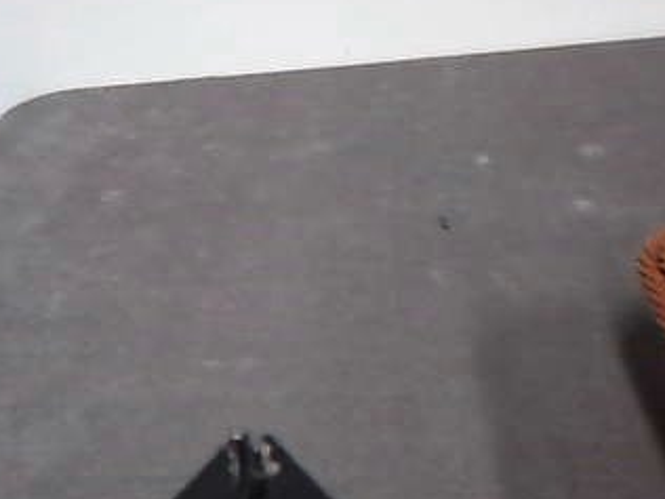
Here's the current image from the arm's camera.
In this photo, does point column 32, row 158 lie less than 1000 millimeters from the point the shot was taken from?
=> yes
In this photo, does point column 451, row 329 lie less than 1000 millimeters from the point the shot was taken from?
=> yes
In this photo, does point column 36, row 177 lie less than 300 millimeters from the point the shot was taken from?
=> no
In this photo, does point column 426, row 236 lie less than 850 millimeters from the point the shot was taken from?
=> yes
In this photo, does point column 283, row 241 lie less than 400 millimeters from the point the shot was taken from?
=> no
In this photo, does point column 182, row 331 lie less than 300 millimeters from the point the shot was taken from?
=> no
